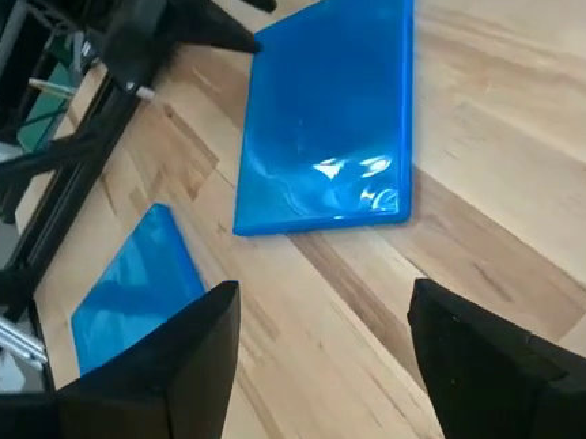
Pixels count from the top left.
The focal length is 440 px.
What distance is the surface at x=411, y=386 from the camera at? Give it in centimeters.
about 22.7 cm

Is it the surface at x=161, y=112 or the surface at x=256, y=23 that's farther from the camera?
the surface at x=161, y=112

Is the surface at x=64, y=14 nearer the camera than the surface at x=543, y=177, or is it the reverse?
the surface at x=543, y=177

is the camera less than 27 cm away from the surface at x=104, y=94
no

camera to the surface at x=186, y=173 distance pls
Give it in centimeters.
about 40.2 cm

